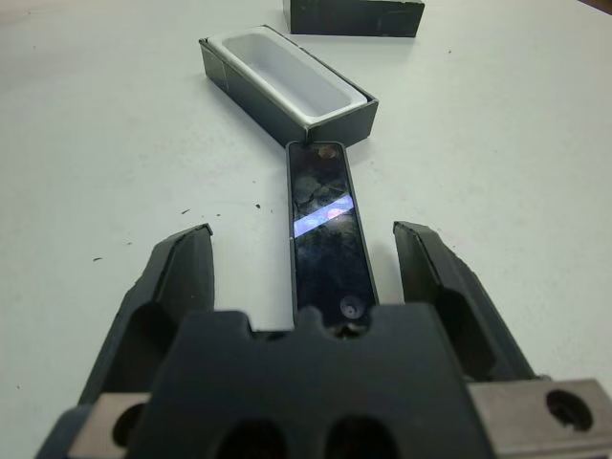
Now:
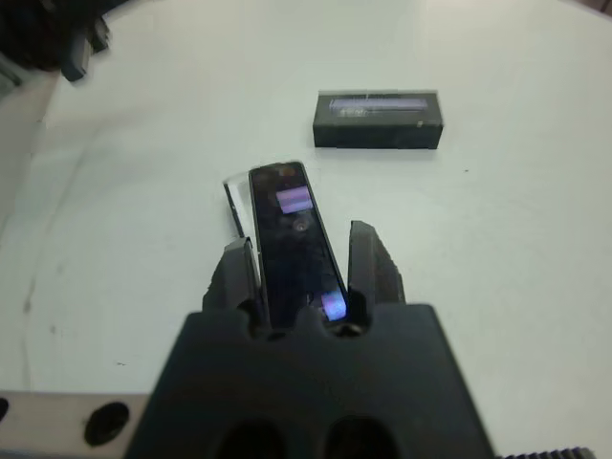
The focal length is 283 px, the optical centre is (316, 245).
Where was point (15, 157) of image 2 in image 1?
out of view
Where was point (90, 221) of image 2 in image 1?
out of view
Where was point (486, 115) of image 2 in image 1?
out of view
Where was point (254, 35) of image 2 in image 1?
out of view
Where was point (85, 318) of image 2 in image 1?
out of view
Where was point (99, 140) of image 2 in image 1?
out of view
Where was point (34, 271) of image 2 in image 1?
out of view
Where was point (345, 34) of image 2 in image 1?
out of view
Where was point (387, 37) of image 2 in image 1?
out of view
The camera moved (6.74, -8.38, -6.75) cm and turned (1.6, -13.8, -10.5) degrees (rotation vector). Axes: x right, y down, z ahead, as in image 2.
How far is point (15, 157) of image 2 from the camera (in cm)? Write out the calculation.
Match in image 1: out of view, so can't triangulate
Depth ≈ 31.0 cm
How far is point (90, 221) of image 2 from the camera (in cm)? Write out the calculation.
Match in image 1: out of view, so can't triangulate
Depth ≈ 24.4 cm
